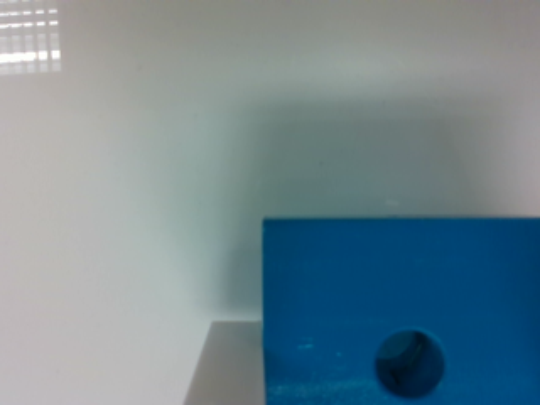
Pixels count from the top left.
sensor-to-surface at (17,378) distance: 6.6 inches
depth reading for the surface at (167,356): 6.5 inches
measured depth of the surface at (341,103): 6.3 inches
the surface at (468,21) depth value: 6.3 inches
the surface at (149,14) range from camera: 6.3 inches
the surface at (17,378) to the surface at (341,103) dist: 5.3 inches
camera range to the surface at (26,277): 6.5 inches
